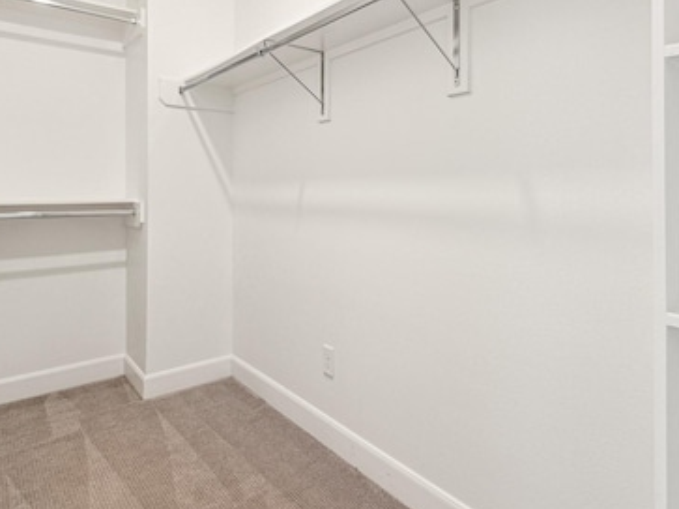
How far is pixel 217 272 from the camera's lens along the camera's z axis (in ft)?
10.0

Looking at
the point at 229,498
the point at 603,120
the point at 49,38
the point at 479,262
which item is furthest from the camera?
the point at 49,38

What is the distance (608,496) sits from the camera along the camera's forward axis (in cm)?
123

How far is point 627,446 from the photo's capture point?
3.87ft

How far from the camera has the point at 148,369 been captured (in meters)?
2.91

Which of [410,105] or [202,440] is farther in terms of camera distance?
[202,440]

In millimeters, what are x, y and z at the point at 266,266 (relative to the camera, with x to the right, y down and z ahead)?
(-340, 46, 2738)

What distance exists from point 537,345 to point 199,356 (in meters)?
2.11

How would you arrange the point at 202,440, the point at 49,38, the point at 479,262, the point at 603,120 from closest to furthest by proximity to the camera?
the point at 603,120
the point at 479,262
the point at 202,440
the point at 49,38

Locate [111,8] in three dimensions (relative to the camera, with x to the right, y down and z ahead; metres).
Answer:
(-1.11, -1.23, 2.71)

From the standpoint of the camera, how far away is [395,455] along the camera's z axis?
1.92 m

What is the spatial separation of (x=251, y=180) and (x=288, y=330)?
31.9 inches

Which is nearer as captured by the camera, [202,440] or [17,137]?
[202,440]

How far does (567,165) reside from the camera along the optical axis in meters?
1.23

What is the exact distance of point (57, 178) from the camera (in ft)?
9.91

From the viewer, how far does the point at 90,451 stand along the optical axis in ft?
7.98

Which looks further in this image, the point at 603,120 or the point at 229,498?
the point at 229,498

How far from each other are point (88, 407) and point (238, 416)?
78 centimetres

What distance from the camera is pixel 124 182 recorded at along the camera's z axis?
10.4 feet

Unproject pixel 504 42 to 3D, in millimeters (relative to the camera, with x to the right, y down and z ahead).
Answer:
(451, -583, 1347)

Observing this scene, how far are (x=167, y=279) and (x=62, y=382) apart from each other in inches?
32.0

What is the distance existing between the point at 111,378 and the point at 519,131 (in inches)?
108

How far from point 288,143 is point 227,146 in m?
0.68
